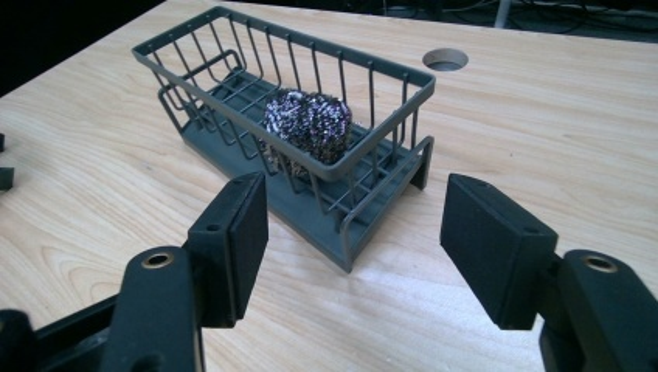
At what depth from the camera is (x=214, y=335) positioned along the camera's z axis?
218 mm

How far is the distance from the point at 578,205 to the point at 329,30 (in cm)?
36.6

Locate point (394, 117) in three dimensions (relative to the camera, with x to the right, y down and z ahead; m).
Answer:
(0.035, -0.036, 0.176)

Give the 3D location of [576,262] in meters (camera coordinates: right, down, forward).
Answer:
(0.047, 0.015, 0.064)

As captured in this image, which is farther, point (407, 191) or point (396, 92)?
point (396, 92)

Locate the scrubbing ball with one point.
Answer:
(308, 126)

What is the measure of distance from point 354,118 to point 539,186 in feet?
0.558

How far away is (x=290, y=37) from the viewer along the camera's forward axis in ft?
0.848

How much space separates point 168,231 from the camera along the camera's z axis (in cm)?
27.7

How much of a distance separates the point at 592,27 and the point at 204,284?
192.7 centimetres

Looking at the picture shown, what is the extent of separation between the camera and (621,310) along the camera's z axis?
5.3 centimetres

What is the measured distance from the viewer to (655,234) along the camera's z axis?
21.9 cm

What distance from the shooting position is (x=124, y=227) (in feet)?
0.943

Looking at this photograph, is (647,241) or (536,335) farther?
(647,241)

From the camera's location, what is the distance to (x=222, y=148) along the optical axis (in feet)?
1.006

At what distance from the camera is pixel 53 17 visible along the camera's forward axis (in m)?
0.610

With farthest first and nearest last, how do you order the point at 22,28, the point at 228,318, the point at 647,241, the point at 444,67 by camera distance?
the point at 22,28 > the point at 444,67 > the point at 647,241 > the point at 228,318

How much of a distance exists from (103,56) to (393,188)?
52.5 cm
